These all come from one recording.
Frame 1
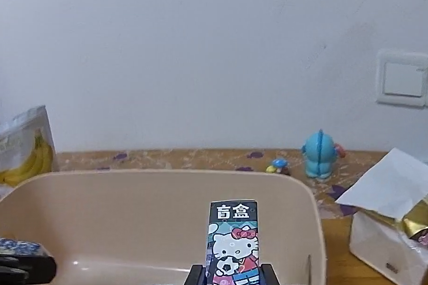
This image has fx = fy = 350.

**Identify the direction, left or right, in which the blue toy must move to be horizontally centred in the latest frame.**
left

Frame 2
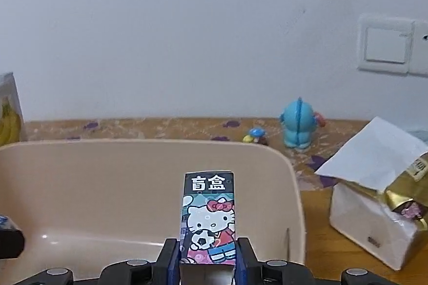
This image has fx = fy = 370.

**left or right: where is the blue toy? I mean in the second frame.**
right

